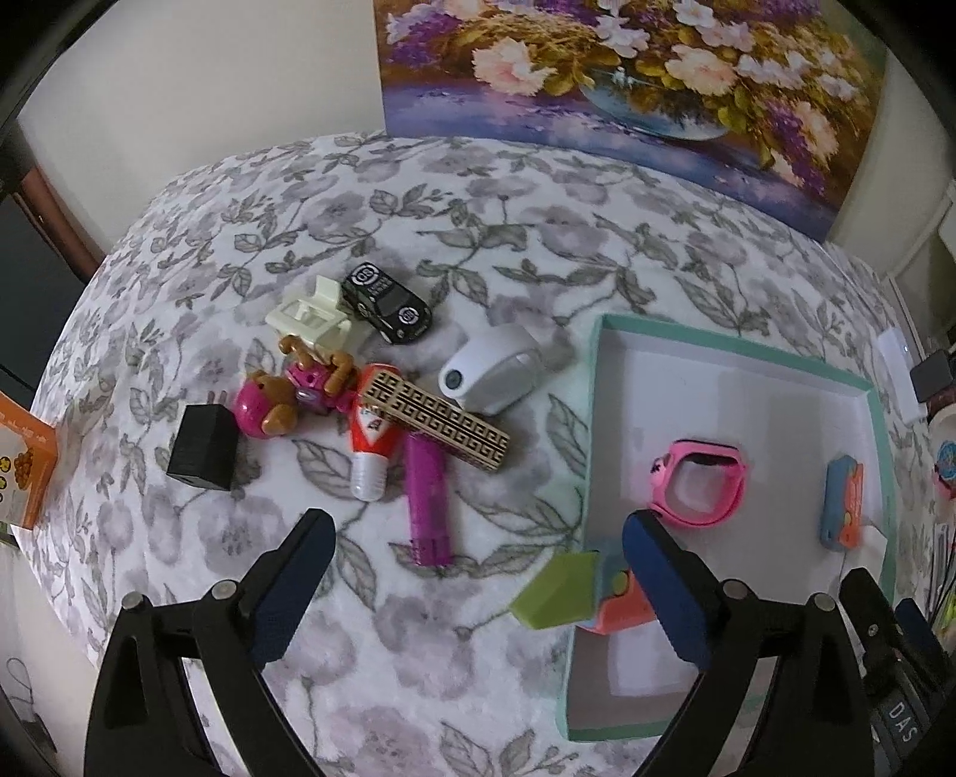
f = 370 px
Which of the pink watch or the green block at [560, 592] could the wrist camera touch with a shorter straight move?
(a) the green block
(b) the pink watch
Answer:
(a)
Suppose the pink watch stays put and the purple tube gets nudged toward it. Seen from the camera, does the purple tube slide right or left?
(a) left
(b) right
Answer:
(b)
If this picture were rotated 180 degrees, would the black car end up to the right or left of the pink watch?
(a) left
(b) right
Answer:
(b)
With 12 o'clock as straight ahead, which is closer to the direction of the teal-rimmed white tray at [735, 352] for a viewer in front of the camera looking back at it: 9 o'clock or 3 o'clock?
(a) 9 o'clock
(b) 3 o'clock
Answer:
(a)
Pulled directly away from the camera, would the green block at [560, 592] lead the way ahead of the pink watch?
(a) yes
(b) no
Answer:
(b)
